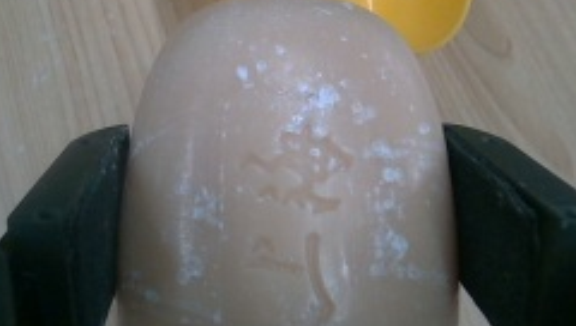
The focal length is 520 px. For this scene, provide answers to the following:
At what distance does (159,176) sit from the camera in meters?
0.073

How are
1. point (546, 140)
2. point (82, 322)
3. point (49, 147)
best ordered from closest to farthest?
point (82, 322) < point (49, 147) < point (546, 140)

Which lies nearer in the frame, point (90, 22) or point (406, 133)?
point (406, 133)

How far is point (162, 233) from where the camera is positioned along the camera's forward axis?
7.1 cm

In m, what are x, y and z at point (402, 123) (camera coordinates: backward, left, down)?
(-0.076, -0.016, -0.006)

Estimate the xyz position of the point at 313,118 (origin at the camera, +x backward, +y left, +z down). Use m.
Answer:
(-0.072, -0.003, -0.006)

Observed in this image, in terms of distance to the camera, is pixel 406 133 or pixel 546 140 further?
pixel 546 140

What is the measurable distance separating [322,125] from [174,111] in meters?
0.022

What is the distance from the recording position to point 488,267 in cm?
7.9

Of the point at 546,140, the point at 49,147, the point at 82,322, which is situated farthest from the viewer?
the point at 546,140

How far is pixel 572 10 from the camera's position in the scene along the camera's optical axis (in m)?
0.229

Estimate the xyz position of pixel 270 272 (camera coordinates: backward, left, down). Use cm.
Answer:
(-6.7, 0.2, 1.4)

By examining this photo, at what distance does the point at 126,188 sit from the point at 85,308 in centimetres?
2.0

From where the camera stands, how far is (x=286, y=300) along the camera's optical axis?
0.219ft

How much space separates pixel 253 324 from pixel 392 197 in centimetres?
2.5

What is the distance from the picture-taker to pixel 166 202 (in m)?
0.071

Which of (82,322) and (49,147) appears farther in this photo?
(49,147)

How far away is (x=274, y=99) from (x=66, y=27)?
0.506 ft

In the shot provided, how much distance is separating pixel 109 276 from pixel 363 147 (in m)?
0.041

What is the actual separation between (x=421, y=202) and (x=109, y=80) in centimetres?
14.9

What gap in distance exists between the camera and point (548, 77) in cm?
21.8

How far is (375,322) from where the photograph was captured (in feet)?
0.224

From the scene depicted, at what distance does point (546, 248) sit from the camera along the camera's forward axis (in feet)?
0.224
